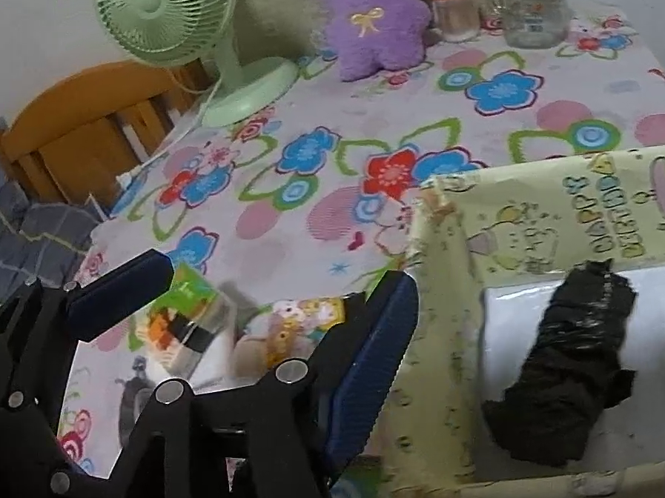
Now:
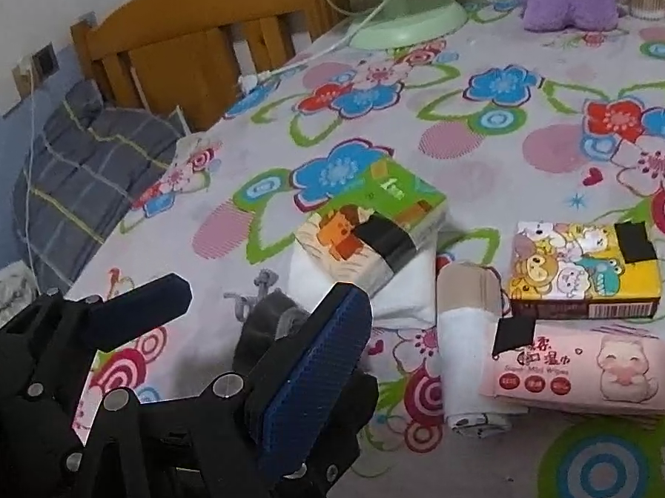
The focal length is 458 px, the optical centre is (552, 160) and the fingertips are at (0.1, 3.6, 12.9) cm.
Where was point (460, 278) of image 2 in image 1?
[245, 351]
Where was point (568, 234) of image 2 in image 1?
[308, 309]
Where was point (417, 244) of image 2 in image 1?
[211, 329]
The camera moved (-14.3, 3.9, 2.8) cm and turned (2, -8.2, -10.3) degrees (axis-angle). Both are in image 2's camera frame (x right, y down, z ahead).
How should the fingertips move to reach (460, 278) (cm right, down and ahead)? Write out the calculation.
Match in image 1: (245, 351)
Lens distortion: too large to triangulate
Depth ≈ 22.8 cm
Right of the camera ≈ -4.8 cm
Down from the camera ≈ 6.1 cm
From the fingertips = (right, down, depth) - fingertips = (-4.8, 6.1, 22.8) - (0.1, 3.6, 12.9) = (-4.9, 2.5, 9.9) cm
If I closed now, would that point be between the fingertips? no
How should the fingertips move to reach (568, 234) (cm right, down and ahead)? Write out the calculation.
Match in image 1: (308, 309)
Lens distortion: too large to triangulate
Depth ≈ 24.0 cm
Right of the camera = (x - centre x) · depth / focal length = (568 - 552) · 24.0 / 458 = 0.8 cm
Down from the camera = (y - centre y) · depth / focal length = (234 - 160) · 24.0 / 458 = 3.9 cm
From the fingertips = (right, down, depth) - fingertips = (0.8, 3.9, 24.0) - (0.1, 3.6, 12.9) = (0.7, 0.3, 11.1) cm
If I closed now, would that point be between the fingertips? no
